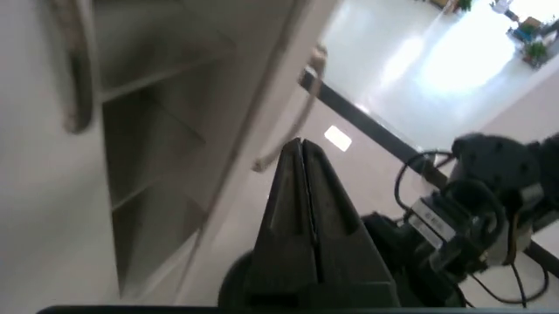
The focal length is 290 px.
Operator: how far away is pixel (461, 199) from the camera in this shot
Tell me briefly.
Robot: Looks like 266 mm.
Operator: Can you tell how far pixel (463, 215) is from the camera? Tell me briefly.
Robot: Pixel (463, 215) sits about 245 mm away.
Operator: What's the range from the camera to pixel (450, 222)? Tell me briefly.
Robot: Depth: 236 mm.
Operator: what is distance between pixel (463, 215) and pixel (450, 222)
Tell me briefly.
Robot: roughly 20 mm
